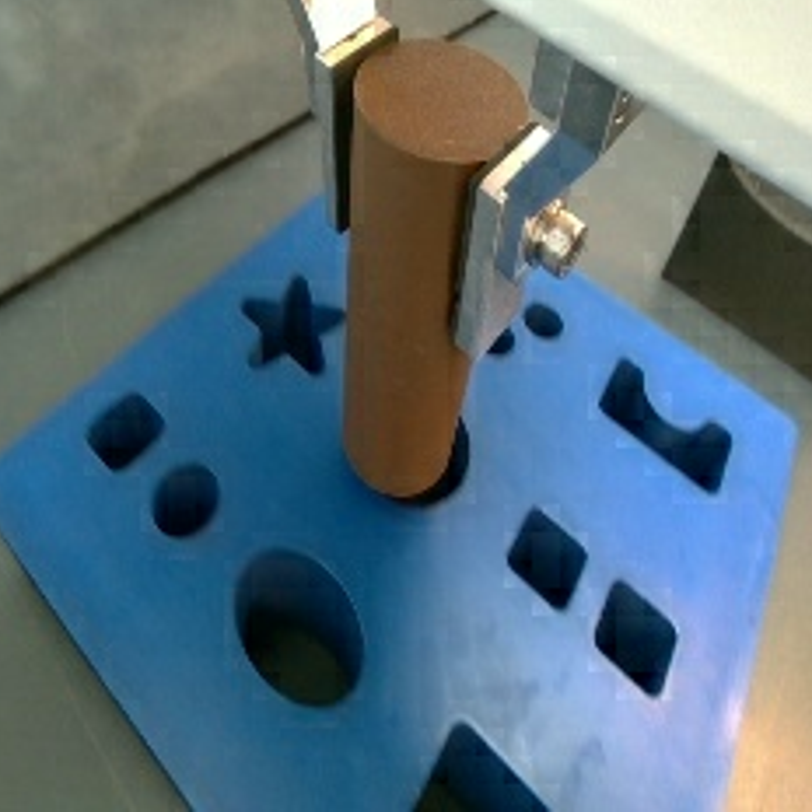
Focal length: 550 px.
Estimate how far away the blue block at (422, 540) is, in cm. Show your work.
Physical size ~ 26.5 cm
Edge pixels: (7, 453), (760, 611)
Size in pixels = sqrt((760 - 7)**2 + (611 - 453)**2) = 769 px
Distance = focal length * physical size / size in pixels = 550 * 26.5 / 769 = 19.0 cm
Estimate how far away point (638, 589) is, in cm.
18.7
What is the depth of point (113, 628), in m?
0.16
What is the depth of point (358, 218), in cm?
13.5
